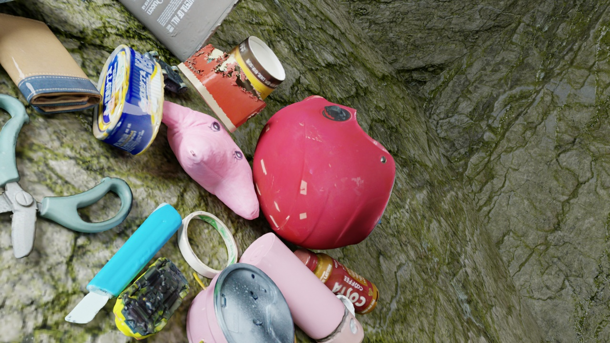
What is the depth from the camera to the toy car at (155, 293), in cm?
42.0
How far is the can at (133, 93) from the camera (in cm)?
51.9
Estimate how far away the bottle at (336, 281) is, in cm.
68.8
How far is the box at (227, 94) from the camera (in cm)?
62.3
